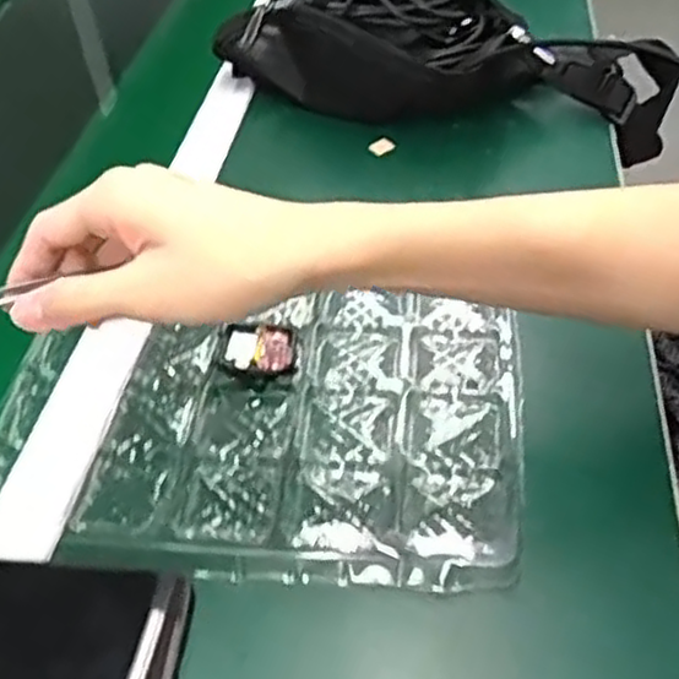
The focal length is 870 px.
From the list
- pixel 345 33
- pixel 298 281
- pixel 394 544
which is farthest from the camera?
pixel 345 33

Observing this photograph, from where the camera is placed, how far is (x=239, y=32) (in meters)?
0.730

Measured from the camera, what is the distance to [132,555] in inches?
16.68

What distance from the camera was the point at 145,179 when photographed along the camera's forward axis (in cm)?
39.8

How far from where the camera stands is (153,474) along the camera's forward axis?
1.507ft

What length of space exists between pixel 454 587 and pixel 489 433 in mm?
91

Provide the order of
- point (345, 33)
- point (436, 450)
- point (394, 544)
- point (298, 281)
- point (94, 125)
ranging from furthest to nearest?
point (94, 125) > point (345, 33) > point (436, 450) > point (394, 544) > point (298, 281)

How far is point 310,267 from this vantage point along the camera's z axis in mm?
375

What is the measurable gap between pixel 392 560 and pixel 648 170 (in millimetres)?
473

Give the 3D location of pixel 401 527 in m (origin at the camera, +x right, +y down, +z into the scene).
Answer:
(0.029, 0.089, 0.426)

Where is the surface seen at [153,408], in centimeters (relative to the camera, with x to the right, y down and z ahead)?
(-10.4, 3.9, 49.5)

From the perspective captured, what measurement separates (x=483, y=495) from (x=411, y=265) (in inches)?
5.09

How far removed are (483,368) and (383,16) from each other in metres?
0.313

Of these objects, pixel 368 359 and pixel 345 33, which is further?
pixel 345 33

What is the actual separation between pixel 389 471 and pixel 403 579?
0.061 metres

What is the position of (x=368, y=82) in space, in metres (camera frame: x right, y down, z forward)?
(0.024, -0.208, 0.695)

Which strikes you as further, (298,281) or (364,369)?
(364,369)

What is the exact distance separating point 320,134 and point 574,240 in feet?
1.183

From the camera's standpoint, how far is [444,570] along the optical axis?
0.407 m

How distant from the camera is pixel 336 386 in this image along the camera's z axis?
1.620 feet

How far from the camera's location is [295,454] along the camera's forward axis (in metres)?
0.465

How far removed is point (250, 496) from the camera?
448 millimetres
